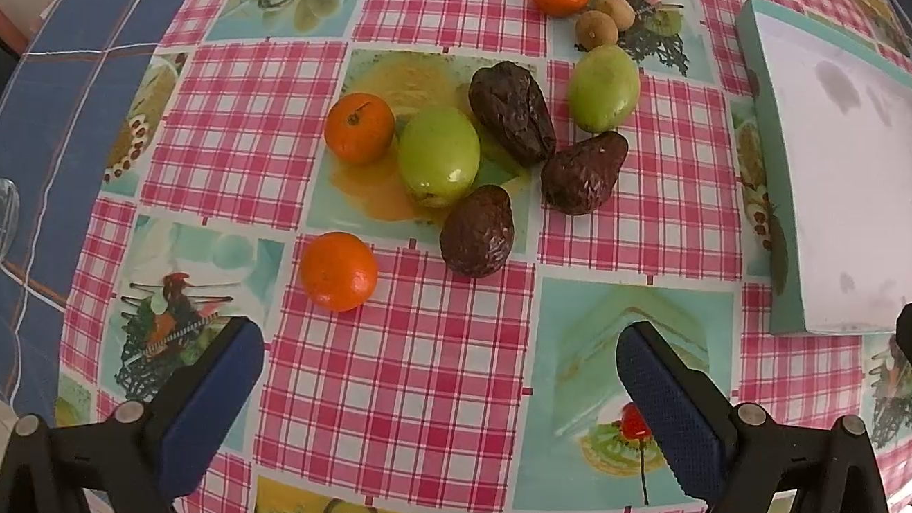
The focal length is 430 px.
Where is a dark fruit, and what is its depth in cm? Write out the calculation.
Position in the image: (504, 95)
Endpoints: (494, 65), (529, 165)
Apparent span = sqrt((529 - 494)**2 + (165 - 65)**2) = 106 px
Physical span ~ 5.3 cm
Depth = focal length * physical span / apparent span = 430 * 5.3 / 106 = 21.5 cm
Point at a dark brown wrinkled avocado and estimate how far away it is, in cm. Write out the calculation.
Position in the image: (581, 176)
Endpoints: (574, 145), (601, 204)
Apparent span = sqrt((601 - 574)**2 + (204 - 145)**2) = 65 px
Physical span ~ 3.0 cm
Depth = focal length * physical span / apparent span = 430 * 3.0 / 65 = 19.8 cm
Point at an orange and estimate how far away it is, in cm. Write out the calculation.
Position in the image: (338, 270)
Endpoints: (317, 238), (359, 304)
Apparent span = sqrt((359 - 317)**2 + (304 - 238)**2) = 78 px
Physical span ~ 3.5 cm
Depth = focal length * physical span / apparent span = 430 * 3.5 / 78 = 19.3 cm
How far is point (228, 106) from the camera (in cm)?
24.5
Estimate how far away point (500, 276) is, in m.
0.199
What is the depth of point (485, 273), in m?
0.181
